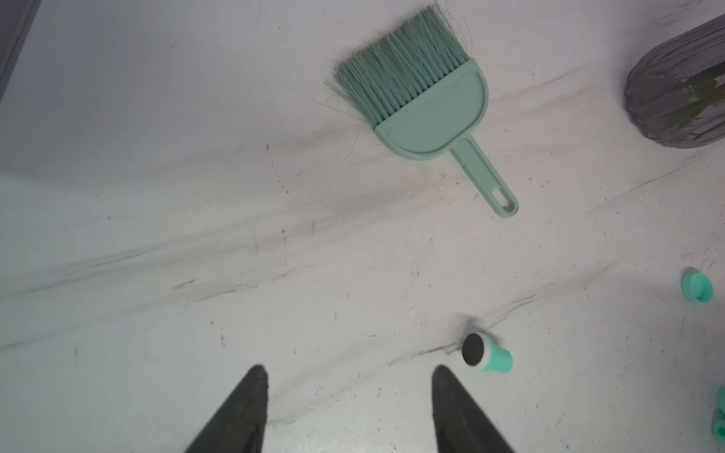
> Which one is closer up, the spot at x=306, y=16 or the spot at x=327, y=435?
the spot at x=327, y=435
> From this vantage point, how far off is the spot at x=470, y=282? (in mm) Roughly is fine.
273 mm
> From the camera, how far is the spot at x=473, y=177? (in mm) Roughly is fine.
282 mm
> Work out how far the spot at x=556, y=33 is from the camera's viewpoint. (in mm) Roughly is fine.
322 mm
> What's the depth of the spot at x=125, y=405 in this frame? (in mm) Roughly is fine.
217 mm
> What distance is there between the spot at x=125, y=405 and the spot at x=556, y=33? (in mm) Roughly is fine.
495 mm
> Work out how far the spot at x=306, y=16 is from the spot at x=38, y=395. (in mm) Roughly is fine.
342 mm
